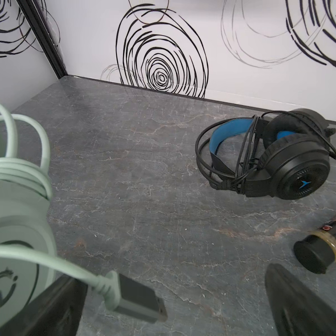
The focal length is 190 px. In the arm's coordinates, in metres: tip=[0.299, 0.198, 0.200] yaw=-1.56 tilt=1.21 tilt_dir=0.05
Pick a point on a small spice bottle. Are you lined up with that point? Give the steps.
Small spice bottle: at (331, 241)
Spot straight below the gripper: (187, 319)
Error right in the picture ≈ 0.190 m
Error up in the picture ≈ 0.068 m
Picture right, in the arm's axes = (cos(yaw), sin(yaw)) = (cos(-1.56), sin(-1.56)) = (0.011, -1.000)
Picture up, in the arm's axes = (-sin(yaw), cos(yaw)) = (1.000, 0.011)
Move = error right × picture right + error up × picture up = 0.190 × (0.011, -1.000) + 0.068 × (1.000, 0.011) = (0.070, -0.189) m
Target = tip + move = (0.299, 0.198) + (0.070, -0.189) = (0.369, 0.009) m
Distance to move = √(0.070² + (-0.189)²) = 0.202 m
Lined up (within 0.02 m)? 0.202 ≥ 0.02, so no
